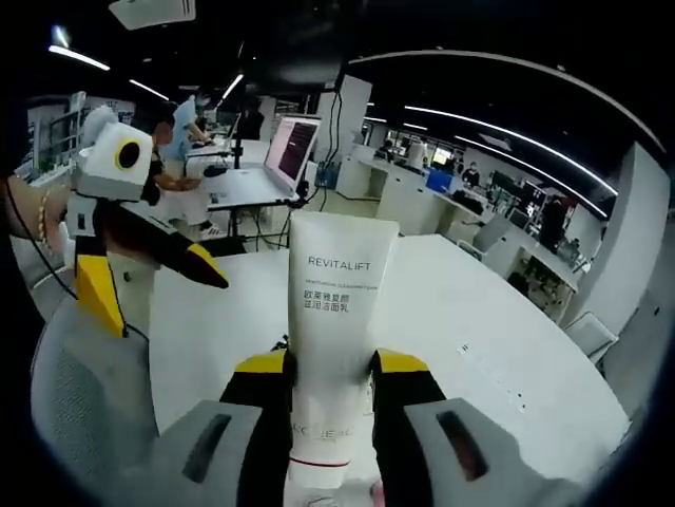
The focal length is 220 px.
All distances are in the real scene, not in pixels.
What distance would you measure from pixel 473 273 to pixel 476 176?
4974 millimetres

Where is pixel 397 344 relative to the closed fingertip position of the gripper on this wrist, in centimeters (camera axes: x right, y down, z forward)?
(11.4, 12.8, 28.3)

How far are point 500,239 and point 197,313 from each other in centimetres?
208.9

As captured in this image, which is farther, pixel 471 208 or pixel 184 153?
pixel 471 208

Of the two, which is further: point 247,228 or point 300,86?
point 247,228

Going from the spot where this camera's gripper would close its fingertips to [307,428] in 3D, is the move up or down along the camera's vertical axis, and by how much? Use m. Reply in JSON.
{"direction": "down", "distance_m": 0.045}

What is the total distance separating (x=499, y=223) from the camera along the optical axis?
1663 mm

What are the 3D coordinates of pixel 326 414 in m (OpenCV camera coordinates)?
(-0.004, 0.085, 0.096)

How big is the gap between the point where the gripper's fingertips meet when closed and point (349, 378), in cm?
3.1

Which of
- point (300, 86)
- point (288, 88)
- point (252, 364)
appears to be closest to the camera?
point (252, 364)

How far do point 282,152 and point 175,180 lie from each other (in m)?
1.231

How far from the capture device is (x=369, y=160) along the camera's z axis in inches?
135.45

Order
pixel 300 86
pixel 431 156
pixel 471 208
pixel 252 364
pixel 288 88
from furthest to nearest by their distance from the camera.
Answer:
pixel 431 156
pixel 471 208
pixel 288 88
pixel 300 86
pixel 252 364

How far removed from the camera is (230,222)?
1.737m

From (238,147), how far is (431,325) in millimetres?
1483

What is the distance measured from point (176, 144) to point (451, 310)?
2.453 metres

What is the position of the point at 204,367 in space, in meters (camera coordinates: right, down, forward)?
(-0.208, 0.181, 0.277)

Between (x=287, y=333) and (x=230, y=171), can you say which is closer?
(x=287, y=333)

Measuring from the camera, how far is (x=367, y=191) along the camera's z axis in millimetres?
3838

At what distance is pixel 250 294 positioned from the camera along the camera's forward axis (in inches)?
17.65

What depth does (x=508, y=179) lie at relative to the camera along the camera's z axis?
12.400 feet

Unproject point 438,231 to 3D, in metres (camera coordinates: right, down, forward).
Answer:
(1.421, -0.300, 2.829)

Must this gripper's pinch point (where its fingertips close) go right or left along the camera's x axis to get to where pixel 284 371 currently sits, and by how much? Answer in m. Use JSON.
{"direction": "left", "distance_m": 0.034}

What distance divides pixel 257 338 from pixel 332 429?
0.299 meters

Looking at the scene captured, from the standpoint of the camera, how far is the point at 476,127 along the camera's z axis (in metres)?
3.905

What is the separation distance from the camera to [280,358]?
3.83 inches

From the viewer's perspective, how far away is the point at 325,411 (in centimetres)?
9.6
